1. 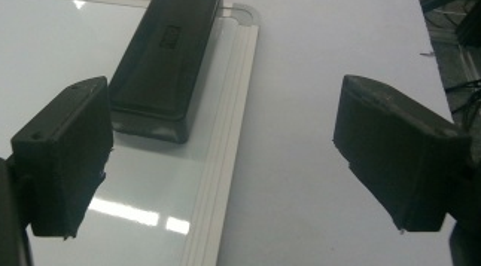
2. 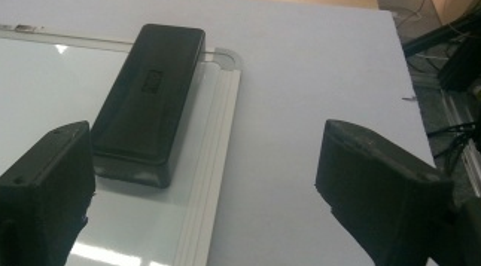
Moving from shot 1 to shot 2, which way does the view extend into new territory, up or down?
up
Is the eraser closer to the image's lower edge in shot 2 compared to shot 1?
yes
